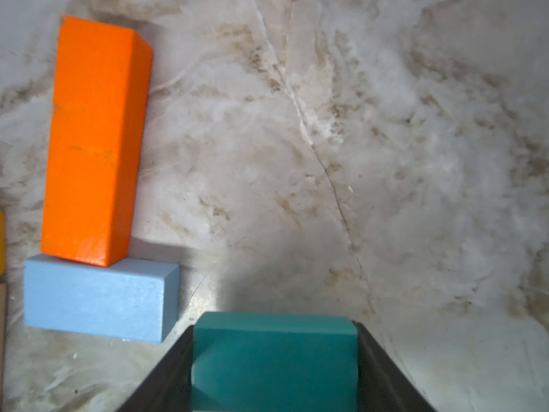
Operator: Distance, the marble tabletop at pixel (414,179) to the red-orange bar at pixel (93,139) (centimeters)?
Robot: 13.6 cm
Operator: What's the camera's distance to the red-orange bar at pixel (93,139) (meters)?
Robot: 0.091 m
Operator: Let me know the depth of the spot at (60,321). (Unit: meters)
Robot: 0.099 m
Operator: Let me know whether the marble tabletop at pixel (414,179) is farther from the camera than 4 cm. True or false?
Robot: true
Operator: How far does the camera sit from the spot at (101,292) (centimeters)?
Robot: 9.7 cm
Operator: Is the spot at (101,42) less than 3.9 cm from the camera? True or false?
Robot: false
